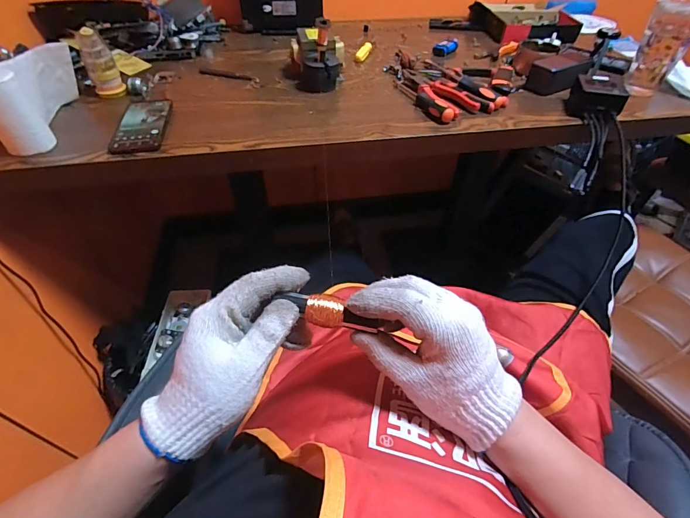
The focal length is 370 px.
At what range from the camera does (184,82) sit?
0.71 m

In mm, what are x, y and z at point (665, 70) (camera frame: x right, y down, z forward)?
(577, -339, 660)

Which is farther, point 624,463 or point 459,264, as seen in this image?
point 459,264

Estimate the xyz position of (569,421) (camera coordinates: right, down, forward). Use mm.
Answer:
(262, 189, 429)

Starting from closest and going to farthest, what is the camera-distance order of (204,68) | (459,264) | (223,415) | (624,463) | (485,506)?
(485,506)
(223,415)
(624,463)
(204,68)
(459,264)

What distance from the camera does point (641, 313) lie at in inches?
29.40

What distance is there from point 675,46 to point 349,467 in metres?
0.85

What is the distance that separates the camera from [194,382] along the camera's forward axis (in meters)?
0.27

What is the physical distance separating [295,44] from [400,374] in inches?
25.89

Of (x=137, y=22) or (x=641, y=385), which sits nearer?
(x=641, y=385)

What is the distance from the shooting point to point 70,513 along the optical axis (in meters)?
0.26

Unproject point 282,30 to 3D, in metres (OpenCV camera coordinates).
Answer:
(-0.158, -0.571, 0.919)

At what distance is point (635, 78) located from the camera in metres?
0.68

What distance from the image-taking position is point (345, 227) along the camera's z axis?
1310 millimetres

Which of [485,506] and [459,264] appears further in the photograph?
[459,264]

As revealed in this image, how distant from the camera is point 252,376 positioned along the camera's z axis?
280 millimetres

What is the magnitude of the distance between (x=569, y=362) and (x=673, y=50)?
1.903ft

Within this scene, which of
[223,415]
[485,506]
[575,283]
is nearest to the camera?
[485,506]

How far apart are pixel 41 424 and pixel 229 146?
25.46 inches

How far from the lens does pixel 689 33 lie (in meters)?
0.61

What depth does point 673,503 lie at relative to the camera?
0.40 metres

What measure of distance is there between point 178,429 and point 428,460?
183mm

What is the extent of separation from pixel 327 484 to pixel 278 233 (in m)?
1.04
